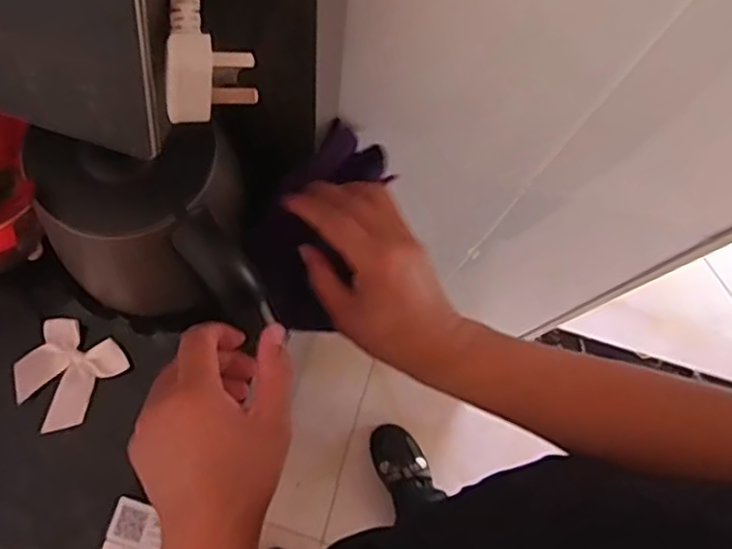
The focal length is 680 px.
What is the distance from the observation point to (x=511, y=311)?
711 millimetres

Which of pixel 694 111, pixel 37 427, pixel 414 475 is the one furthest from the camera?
pixel 414 475

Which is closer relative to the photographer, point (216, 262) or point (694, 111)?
point (216, 262)

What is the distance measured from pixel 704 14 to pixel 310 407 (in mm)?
1033

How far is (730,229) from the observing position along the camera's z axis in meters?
0.58

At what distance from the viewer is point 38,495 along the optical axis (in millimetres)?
476

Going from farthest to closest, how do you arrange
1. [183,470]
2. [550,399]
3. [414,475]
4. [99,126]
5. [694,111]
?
[414,475] → [694,111] → [550,399] → [183,470] → [99,126]

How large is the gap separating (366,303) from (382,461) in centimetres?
93.7

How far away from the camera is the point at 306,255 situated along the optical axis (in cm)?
46.4

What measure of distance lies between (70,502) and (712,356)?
134.7 centimetres

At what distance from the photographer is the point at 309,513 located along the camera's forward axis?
4.321 feet

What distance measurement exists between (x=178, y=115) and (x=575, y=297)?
1.645 ft

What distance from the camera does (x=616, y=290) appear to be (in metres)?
0.66

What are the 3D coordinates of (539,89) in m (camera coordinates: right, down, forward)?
(0.120, -0.130, 0.483)

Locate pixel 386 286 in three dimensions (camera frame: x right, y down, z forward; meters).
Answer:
(0.011, 0.007, 0.427)

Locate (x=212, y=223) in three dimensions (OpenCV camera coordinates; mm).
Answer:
(-93, -31, 399)

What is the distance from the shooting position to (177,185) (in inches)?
14.72

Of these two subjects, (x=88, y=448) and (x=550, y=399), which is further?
(x=88, y=448)

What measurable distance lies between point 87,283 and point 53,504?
16.0 centimetres

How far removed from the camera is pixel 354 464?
4.389ft

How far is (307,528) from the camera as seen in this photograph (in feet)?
4.29

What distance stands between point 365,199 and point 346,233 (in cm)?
3.5
